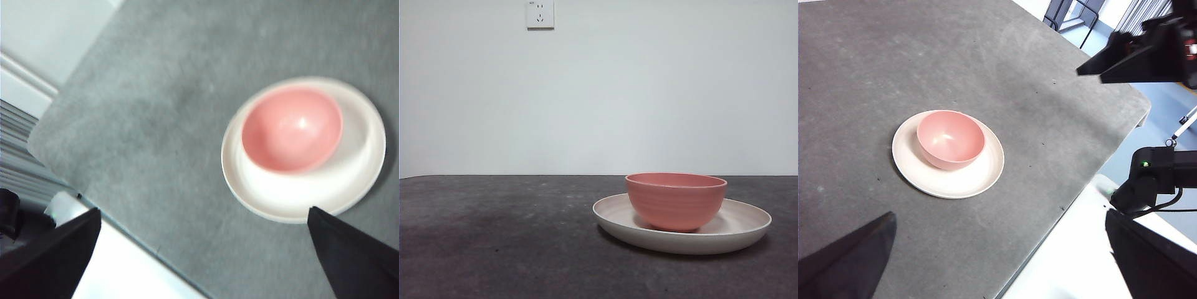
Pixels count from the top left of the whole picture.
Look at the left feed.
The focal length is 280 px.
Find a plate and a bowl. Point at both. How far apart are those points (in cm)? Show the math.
Plate: pixel (300, 194), depth ≈ 35.3 cm
Bowl: pixel (292, 127), depth ≈ 40.1 cm
Gap in the image plane ≈ 8.8 cm
Depth gap = 40.1 - 35.3 = 4.8 cm
Straight-line distance = √(gap in the image plane² + depth gap²) = √(8.8² + 4.8²) = 10.0 cm
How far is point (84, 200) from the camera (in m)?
0.55
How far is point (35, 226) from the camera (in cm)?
51.6
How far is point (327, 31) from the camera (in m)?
0.44
